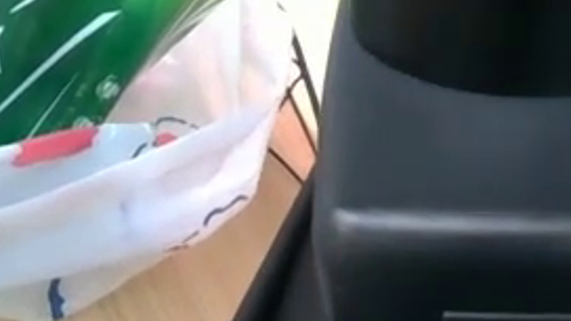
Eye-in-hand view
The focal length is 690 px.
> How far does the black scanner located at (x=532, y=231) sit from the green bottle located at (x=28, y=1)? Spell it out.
Sixteen centimetres
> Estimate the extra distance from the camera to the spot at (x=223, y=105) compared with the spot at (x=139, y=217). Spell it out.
Five centimetres
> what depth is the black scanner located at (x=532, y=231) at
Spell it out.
Five centimetres
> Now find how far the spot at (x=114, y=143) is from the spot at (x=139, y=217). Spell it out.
Two centimetres
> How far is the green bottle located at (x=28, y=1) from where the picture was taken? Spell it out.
Eighteen centimetres
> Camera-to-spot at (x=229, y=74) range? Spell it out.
Twenty-five centimetres
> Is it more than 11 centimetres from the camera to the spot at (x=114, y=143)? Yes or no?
Yes
